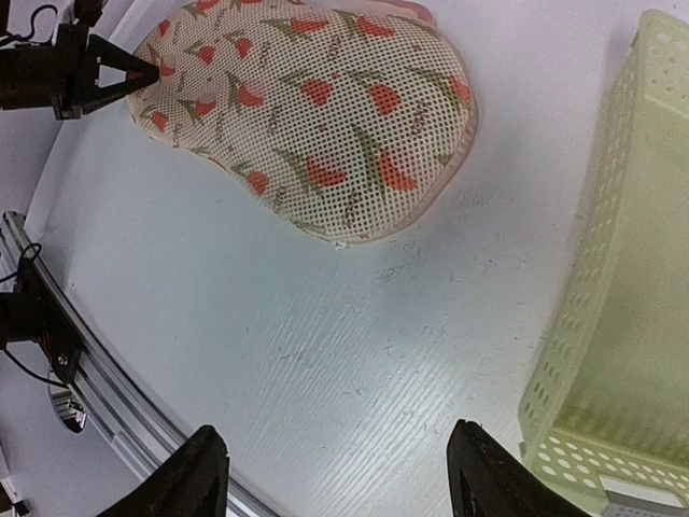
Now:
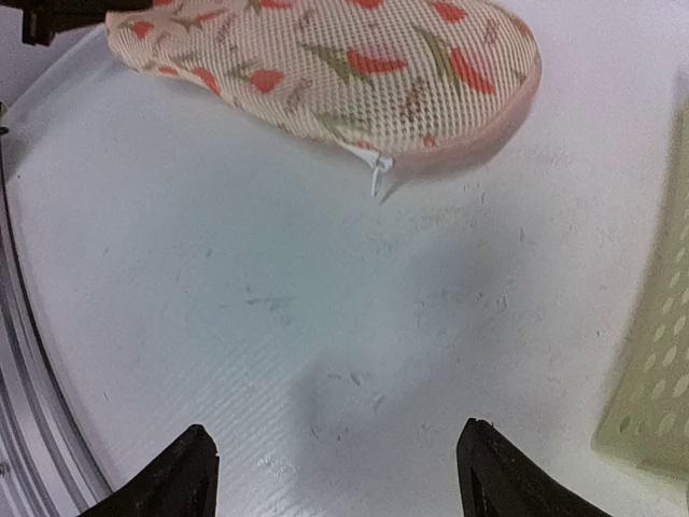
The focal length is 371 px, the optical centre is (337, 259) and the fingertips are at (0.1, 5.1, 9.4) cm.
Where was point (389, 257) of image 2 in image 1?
[360, 312]
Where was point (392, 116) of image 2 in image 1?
[337, 224]
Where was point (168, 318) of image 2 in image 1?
[236, 375]
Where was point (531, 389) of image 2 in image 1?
[468, 382]
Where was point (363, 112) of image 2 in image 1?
[319, 221]
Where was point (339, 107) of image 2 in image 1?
[304, 216]
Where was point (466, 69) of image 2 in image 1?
[391, 171]
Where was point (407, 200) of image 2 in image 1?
[364, 266]
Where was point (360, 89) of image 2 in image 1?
[315, 200]
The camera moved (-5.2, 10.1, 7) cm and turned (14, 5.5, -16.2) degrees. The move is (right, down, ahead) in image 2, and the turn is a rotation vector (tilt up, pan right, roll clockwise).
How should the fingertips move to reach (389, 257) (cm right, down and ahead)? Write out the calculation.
Match in image 1: (360, 312)
Lens distortion: small
Corrected for the turn = (360, 312) rotated by (-14, -5.5, 16.2) degrees = (295, 408)
Parallax in y = 408 - 257 = 151 px
Pixels from centre = 408 - 259 = 149 px
Depth = (focal length * move down - pixels from centre * move ahead) / parallax = (371 * 10.1 - 149 * 7) / 151 = (3747.1 - 1043) / 151 = 2704.1 / 151 = 17.9 cm
Right of the camera = (x - centre x) * depth / focal length = (389 - 337) * 17.9 / 371 = 2.5 cm
Down from the camera = (y - centre y) * depth / focal length = (257 - 259) * 17.9 / 371 = -0.1 cm
Offset = (right, down, depth) - fingertips = (2.5, -0.1, 17.9) - (0.1, 5.1, 9.4) = (2.4, -5.2, 8.5) cm
Between the fingers? no
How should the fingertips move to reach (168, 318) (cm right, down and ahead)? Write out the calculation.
Match in image 1: (236, 375)
Lens distortion: large, but it mostly cancels out here
Corrected for the turn = (236, 375) rotated by (-14, -5.5, 16.2) degrees = (137, 445)
Parallax in y = 445 - 318 = 127 px
Pixels from centre = 445 - 259 = 186 px
Depth = (focal length * move down - pixels from centre * move ahead) / parallax = (371 * 10.1 - 186 * 7) / 127 = (3747.1 - 1302) / 127 = 2445.1 / 127 = 19.3 cm
Right of the camera ≈ -9.5 cm
Down from the camera ≈ 3.3 cm
Offset = (right, down, depth) - fingertips = (-9.5, 3.3, 19.3) - (0.1, 5.1, 9.4) = (-9.6, -1.8, 9.9) cm
Between the fingers? no
